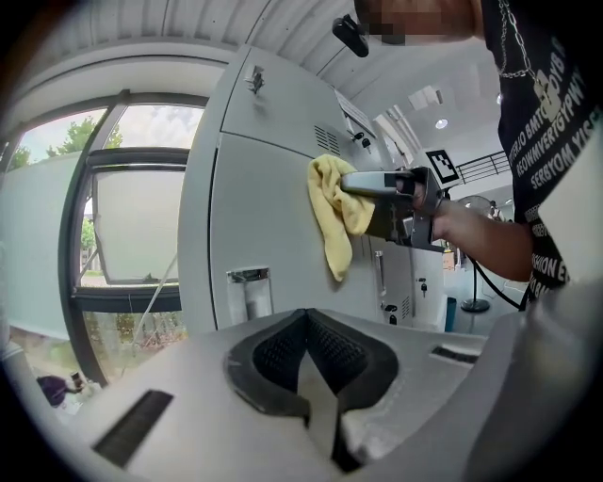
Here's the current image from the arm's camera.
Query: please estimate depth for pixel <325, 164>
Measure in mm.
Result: 186 mm from the camera.
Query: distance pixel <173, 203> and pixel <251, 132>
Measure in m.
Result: About 0.910 m apart.
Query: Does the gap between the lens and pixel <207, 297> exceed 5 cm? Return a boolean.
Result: true
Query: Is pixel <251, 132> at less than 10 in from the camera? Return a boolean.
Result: true
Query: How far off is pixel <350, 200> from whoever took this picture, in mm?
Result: Its depth is about 189 mm.
